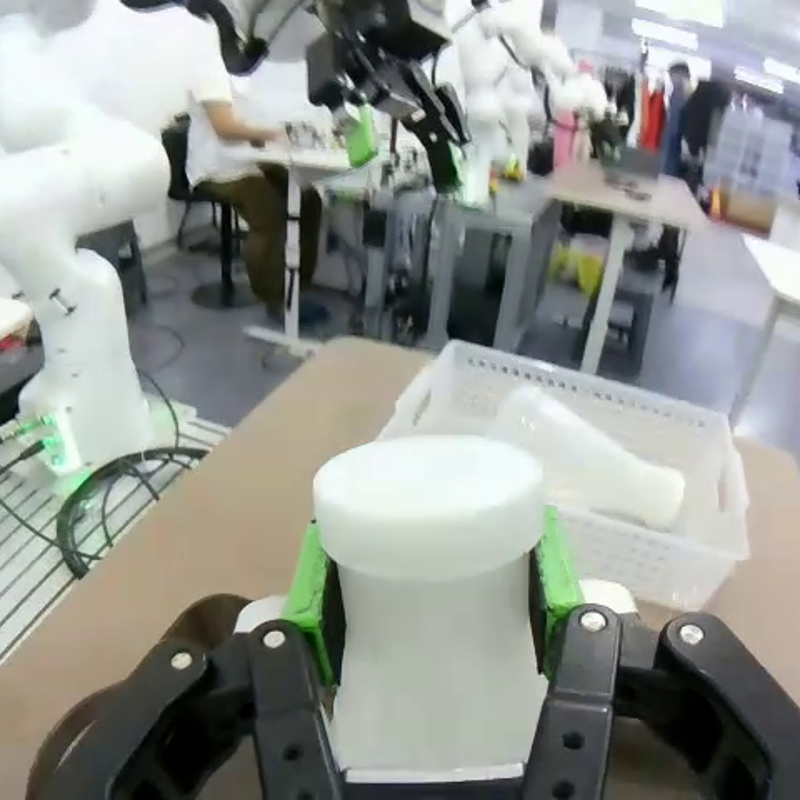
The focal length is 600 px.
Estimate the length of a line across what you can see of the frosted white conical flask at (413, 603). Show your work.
Physical size ≈ 3.9 cm
Endpoints: (343, 604), (526, 603)
Size in the image = √((526 − 343)² + (604 − 603)²) = 183 px
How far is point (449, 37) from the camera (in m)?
0.394
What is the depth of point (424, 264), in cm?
239.6
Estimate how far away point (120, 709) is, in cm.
8.5
